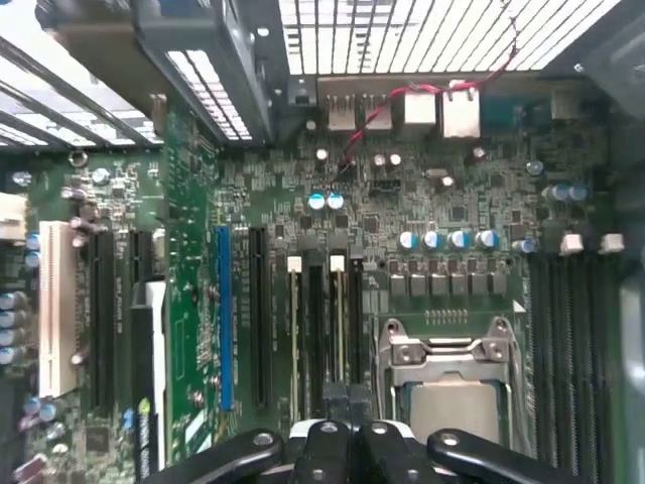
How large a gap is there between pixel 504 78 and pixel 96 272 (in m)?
0.220

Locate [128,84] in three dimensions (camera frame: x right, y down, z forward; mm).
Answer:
(-64, -54, 131)

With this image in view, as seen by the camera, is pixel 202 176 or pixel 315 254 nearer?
pixel 202 176

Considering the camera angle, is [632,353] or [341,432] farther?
[632,353]

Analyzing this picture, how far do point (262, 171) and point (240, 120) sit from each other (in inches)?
1.65

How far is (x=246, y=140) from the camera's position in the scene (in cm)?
20.1

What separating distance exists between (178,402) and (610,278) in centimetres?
21.7

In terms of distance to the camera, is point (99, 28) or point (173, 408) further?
point (173, 408)

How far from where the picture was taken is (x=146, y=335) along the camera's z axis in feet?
0.450

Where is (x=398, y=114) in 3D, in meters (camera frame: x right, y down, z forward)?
(0.037, -0.064, 0.192)

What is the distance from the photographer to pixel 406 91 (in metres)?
0.183

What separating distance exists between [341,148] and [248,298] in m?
0.092

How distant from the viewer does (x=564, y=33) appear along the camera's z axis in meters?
0.147

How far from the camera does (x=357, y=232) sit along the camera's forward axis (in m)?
0.209

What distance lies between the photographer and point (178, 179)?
150 mm

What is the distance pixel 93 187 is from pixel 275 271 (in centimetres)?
10.7

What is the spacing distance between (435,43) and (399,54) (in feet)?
0.048

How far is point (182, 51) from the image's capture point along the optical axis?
0.374 ft

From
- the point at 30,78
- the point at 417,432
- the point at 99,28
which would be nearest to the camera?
the point at 99,28

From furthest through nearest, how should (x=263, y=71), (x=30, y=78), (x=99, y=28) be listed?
(x=263, y=71) > (x=30, y=78) > (x=99, y=28)

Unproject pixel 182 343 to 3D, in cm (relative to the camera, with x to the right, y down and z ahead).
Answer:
(-5.2, 3.6, 14.9)

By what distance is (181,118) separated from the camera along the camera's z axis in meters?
0.152

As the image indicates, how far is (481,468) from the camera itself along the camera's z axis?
3.61 inches
